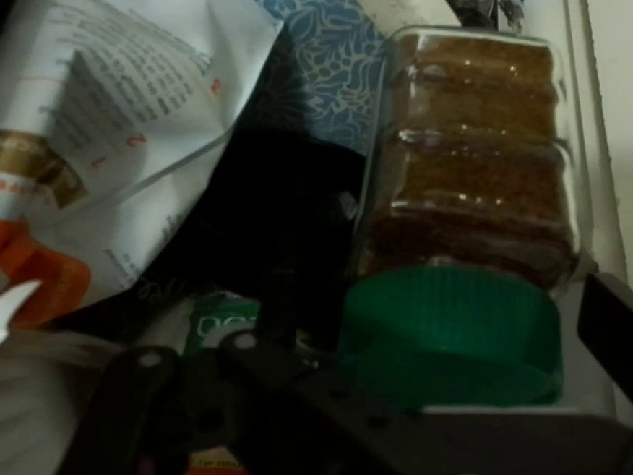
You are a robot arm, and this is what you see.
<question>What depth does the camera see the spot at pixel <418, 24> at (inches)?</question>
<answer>7.3 inches</answer>
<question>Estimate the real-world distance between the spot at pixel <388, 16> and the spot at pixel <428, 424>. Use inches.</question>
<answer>5.8 inches</answer>
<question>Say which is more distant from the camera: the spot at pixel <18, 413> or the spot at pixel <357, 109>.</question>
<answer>The spot at pixel <357, 109></answer>
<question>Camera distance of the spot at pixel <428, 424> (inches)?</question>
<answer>3.2 inches</answer>
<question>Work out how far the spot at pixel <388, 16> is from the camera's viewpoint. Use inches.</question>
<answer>7.3 inches</answer>
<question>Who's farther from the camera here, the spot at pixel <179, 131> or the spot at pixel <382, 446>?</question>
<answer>The spot at pixel <179, 131></answer>
